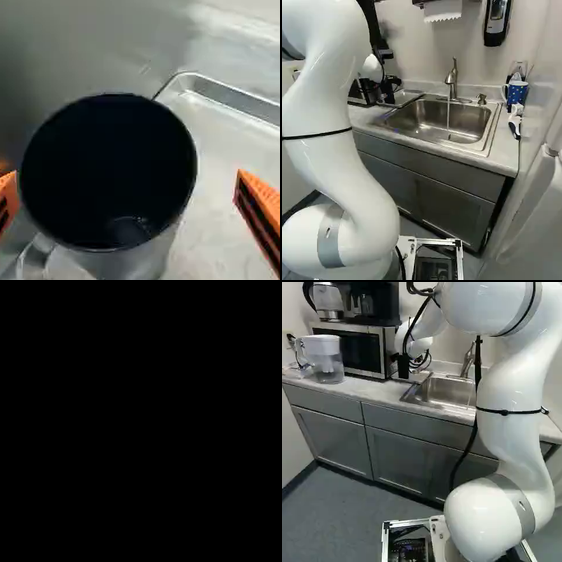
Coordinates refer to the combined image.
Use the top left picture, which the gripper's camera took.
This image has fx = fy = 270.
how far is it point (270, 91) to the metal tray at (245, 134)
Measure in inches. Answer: 2.8 inches
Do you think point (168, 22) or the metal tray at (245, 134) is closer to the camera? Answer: point (168, 22)
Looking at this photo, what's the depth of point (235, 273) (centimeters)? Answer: 25.7 centimeters
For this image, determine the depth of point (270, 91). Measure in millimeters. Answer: 366 millimeters
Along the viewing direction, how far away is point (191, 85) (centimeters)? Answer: 38.8 centimeters
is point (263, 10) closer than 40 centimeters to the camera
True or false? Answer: true
